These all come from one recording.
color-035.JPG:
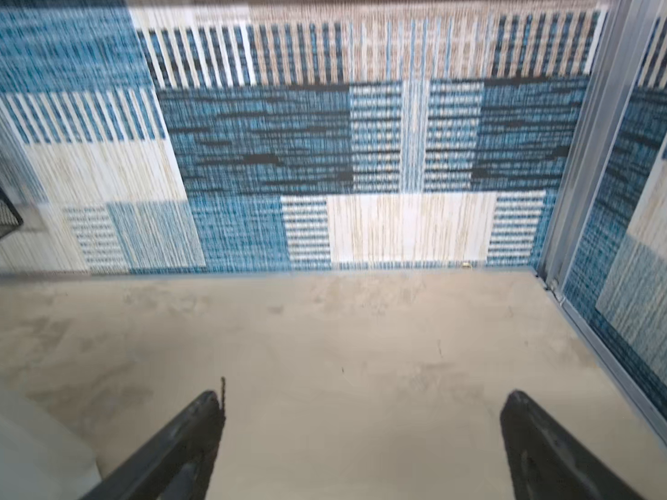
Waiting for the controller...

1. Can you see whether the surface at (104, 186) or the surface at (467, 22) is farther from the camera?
The surface at (104, 186).
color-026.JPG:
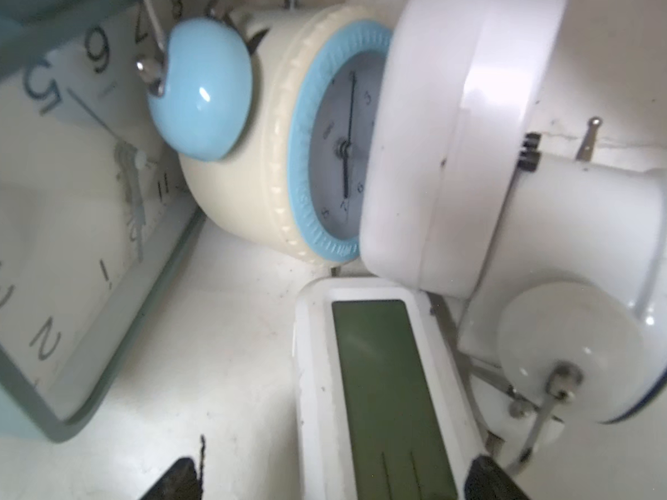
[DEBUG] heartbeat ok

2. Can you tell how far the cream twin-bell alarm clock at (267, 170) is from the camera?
0.111 metres.
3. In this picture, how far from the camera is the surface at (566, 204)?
0.099 metres.
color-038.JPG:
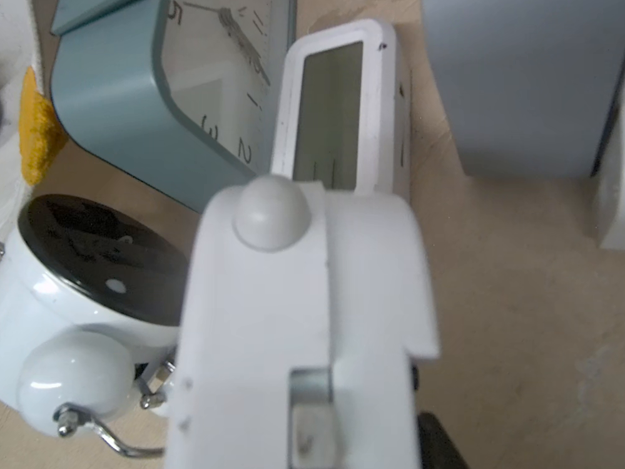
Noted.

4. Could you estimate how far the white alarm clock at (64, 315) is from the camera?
0.143 metres.
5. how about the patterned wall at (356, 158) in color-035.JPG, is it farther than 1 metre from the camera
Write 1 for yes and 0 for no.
0
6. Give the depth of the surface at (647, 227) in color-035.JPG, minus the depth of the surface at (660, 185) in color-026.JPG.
0.203 metres.
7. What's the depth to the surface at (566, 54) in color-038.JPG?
0.091 metres.
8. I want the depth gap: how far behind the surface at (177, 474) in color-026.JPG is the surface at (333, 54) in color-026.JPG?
0.027 metres.
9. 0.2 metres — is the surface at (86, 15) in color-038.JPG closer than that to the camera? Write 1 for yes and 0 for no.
1
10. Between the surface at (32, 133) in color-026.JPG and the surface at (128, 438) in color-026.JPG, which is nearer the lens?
The surface at (32, 133) in color-026.JPG.
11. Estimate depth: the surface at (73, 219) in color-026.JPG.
0.101 metres.
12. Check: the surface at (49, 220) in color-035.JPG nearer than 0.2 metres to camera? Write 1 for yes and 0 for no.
0
